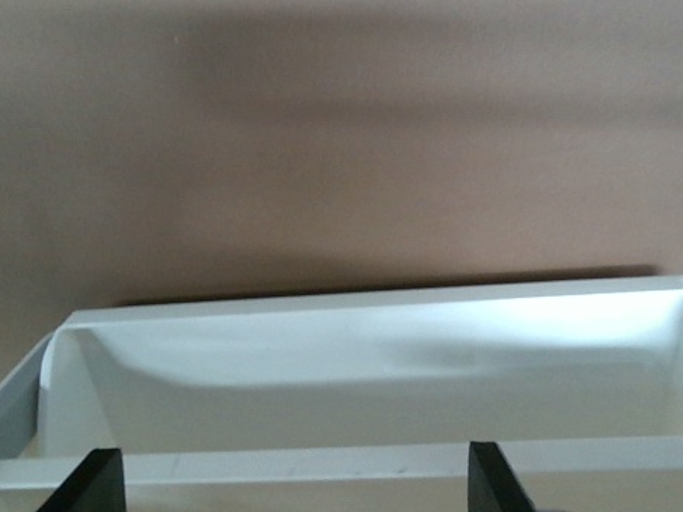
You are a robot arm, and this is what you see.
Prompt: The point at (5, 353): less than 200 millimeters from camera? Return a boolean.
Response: false

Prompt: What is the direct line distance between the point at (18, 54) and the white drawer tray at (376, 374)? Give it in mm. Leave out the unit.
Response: 185

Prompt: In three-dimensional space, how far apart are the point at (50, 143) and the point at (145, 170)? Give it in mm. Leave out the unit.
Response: 39

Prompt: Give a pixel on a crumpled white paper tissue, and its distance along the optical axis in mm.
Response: not in the image

